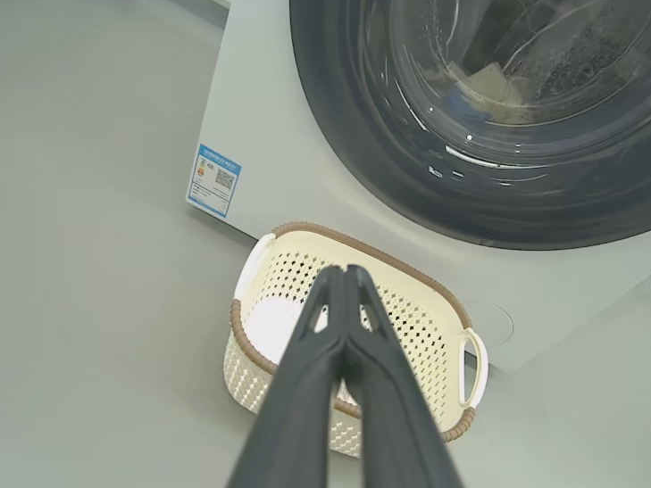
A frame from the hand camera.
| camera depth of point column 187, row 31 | 114.8 cm |
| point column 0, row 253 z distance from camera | 56.2 cm |
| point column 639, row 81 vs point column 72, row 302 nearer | Point column 639, row 81 |
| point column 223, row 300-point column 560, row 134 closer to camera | Point column 560, row 134 |
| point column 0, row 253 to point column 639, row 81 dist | 77.4 cm |
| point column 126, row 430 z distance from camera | 48.7 cm |
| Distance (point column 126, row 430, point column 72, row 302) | 17.7 cm |
